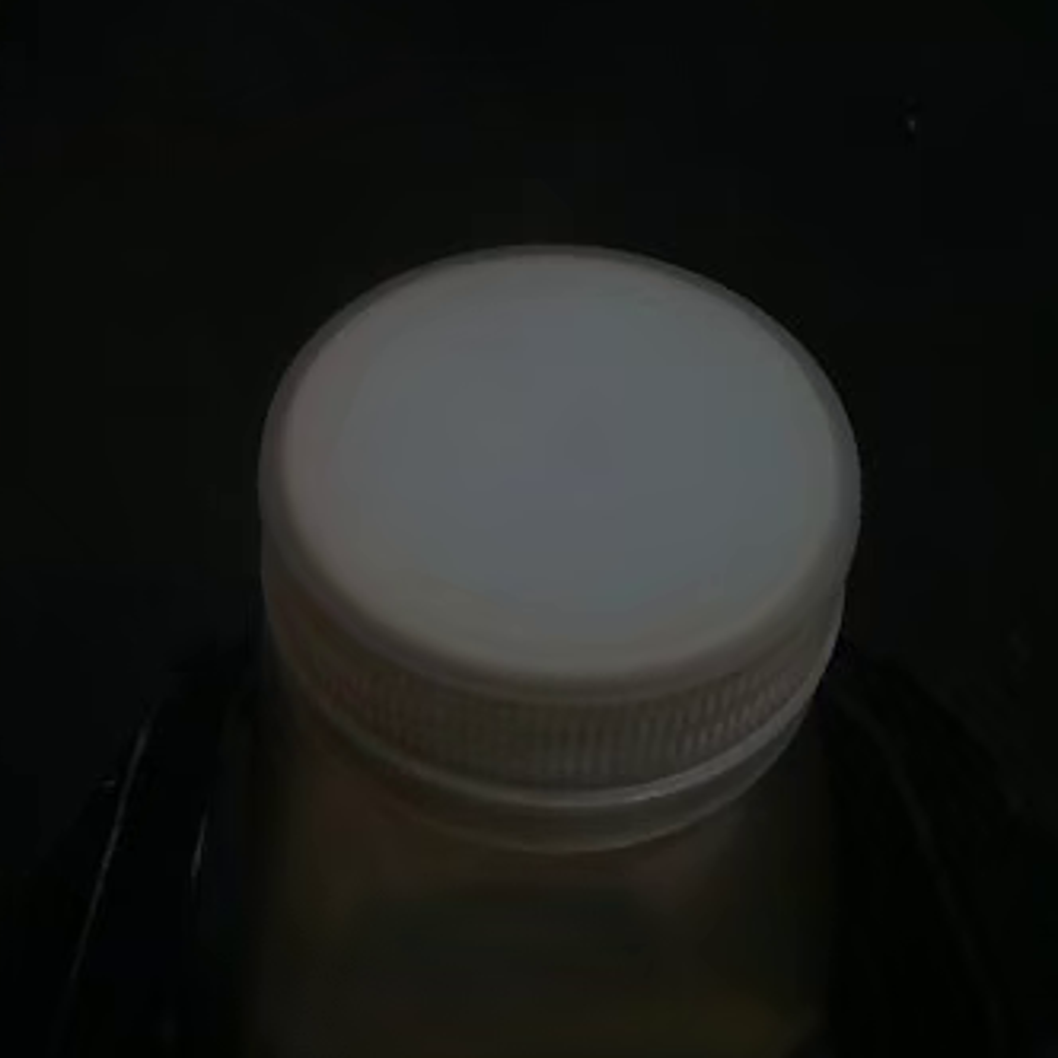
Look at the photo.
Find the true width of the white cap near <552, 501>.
approximately 0.033 m

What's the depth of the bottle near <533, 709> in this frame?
approximately 0.063 m

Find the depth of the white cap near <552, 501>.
approximately 0.071 m

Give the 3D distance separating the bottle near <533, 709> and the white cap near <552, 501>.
approximately 0.012 m

